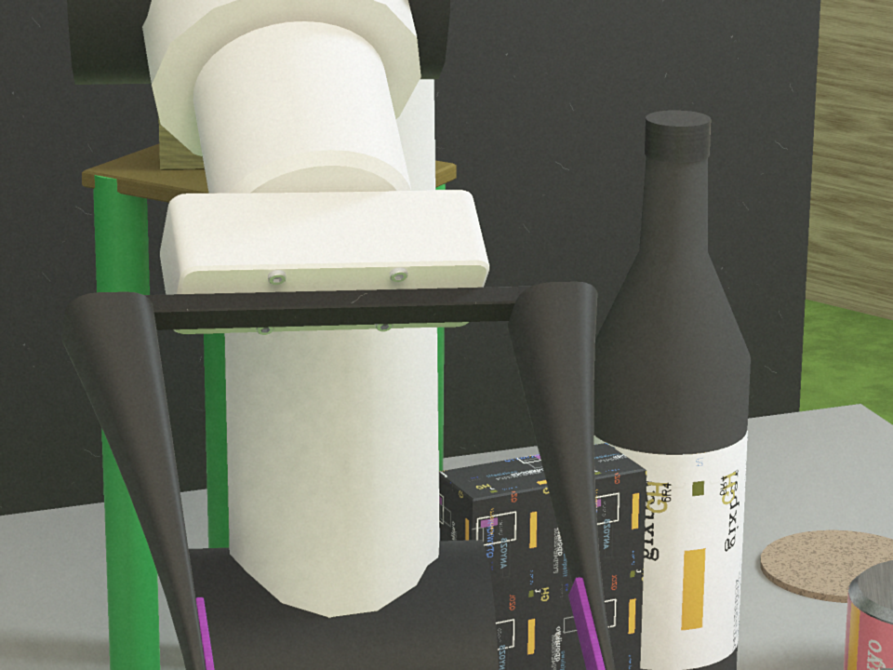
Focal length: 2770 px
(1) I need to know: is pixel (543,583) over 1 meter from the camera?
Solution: yes
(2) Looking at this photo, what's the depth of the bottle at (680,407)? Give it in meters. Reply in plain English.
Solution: It's 1.28 meters away.
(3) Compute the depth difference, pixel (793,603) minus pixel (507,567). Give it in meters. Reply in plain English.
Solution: By about 0.30 meters.
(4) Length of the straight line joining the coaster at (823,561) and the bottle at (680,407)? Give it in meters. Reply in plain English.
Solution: Estimated: 0.29 meters.
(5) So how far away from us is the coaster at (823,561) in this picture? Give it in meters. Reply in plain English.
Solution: The depth is 1.54 meters.
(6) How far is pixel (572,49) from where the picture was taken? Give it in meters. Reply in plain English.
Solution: The depth is 1.76 meters.
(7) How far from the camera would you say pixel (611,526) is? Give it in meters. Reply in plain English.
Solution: Somewhere near 1.21 meters.
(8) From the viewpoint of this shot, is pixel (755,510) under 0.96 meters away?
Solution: no
